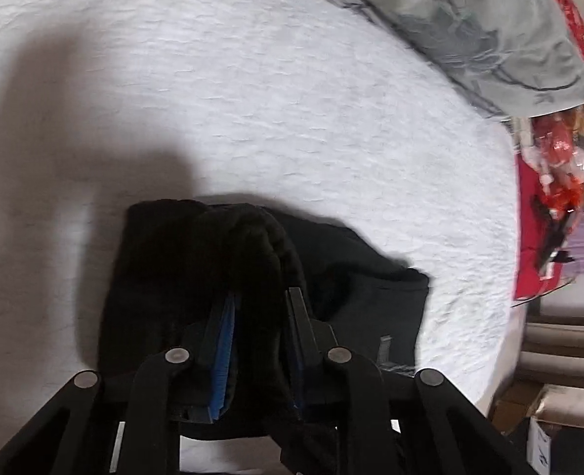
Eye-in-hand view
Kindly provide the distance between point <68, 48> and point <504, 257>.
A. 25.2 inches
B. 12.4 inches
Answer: A.
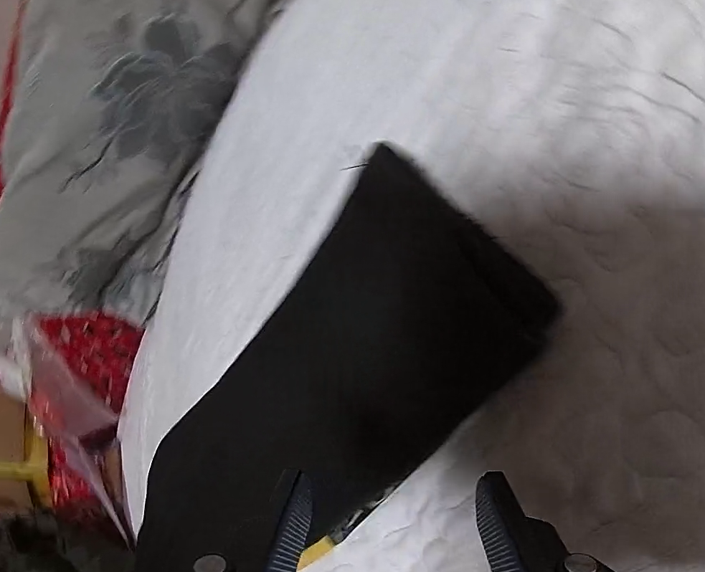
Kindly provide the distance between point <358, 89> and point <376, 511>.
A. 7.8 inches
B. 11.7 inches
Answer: A.
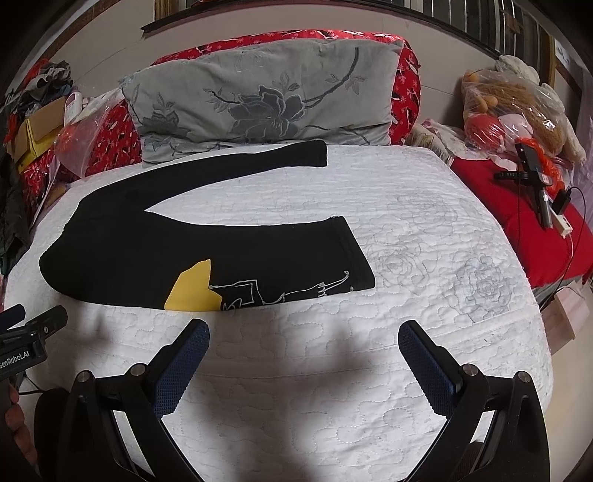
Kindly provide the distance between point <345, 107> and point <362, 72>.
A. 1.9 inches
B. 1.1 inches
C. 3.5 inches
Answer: C.
